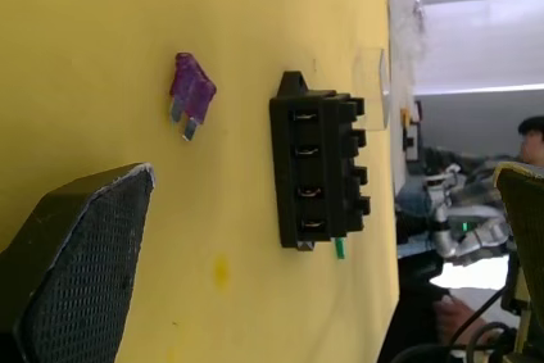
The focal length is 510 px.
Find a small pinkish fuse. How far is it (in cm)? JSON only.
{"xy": [193, 90], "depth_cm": 13.9}
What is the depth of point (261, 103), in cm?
20.5
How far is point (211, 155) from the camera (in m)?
0.15
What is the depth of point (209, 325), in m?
0.14
